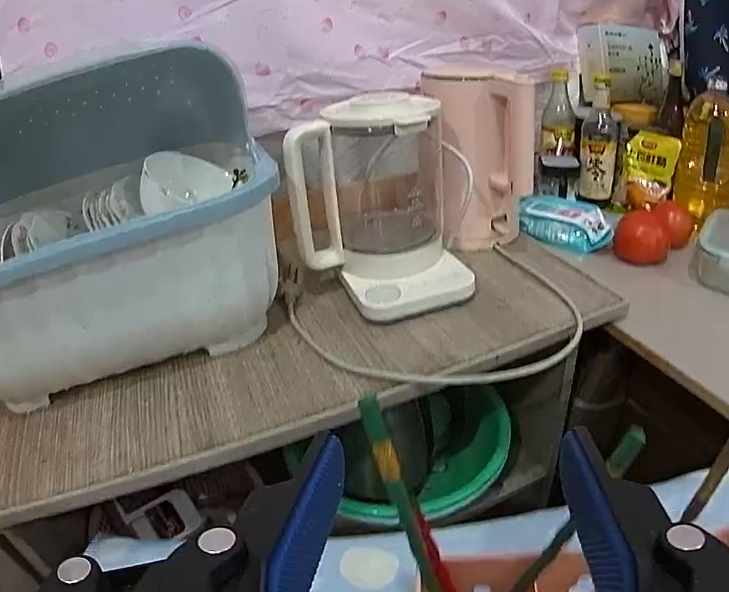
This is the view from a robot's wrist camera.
the camera and the green basin @ (474, 448) less than 30cm apart? True or false?
false
What's the range from the camera to the grey-blue dish rack @ (106, 264)? (Unit: cm)
42.2
From the camera's point of view, which is nearer: the pink kettle @ (482, 164) or the wooden shelf @ (215, 406)?
wooden shelf
Does the gap between the lens and the spot at (345, 395) exceed 80cm? True or false?
false
depth of the spot at (299, 497)
(Unit: cm)
9.6
Measure the pink kettle @ (482, 164) to the spot at (297, 191), straight line. (Unit: cm)
24.5
